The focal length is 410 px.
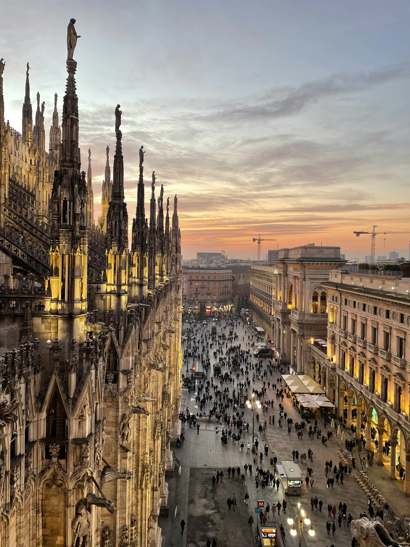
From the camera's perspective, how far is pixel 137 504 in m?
16.6

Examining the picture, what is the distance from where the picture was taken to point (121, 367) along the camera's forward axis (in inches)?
530

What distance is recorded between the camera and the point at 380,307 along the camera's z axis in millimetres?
34594

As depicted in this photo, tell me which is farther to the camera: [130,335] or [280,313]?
[280,313]

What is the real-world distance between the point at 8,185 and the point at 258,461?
26821 millimetres

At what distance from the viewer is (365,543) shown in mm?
5391

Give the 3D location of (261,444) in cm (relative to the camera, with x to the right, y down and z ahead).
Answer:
(493, 1492, 3575)

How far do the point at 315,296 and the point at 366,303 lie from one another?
22741 mm

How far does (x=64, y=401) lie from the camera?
8656 mm

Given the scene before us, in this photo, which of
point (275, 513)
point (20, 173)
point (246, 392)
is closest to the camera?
point (275, 513)

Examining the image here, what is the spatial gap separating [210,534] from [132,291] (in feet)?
49.8

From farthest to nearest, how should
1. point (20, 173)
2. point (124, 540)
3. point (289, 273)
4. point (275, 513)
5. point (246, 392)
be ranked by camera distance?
1. point (289, 273)
2. point (246, 392)
3. point (20, 173)
4. point (275, 513)
5. point (124, 540)

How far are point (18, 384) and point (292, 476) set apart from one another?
24.6 metres

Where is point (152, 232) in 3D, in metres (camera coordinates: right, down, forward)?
(-3.38, -2.64, 26.23)

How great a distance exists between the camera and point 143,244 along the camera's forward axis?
21.3 m

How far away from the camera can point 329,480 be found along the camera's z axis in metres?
28.6

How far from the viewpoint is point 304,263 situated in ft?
197

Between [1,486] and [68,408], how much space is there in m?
2.31

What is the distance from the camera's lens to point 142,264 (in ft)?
67.1

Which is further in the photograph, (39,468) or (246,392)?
(246,392)

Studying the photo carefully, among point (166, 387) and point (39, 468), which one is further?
point (166, 387)

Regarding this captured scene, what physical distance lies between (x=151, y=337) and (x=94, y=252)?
9475mm

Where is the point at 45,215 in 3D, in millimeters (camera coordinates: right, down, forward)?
(-13764, -5014, 35281)
